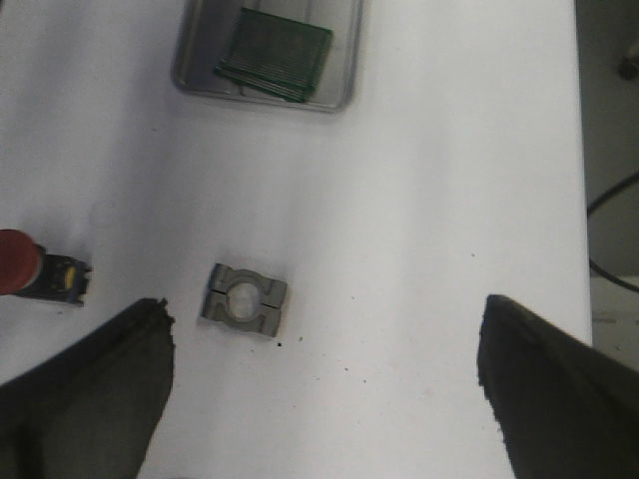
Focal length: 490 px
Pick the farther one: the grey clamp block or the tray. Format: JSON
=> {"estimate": "tray"}
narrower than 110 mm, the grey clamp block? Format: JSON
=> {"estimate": true}
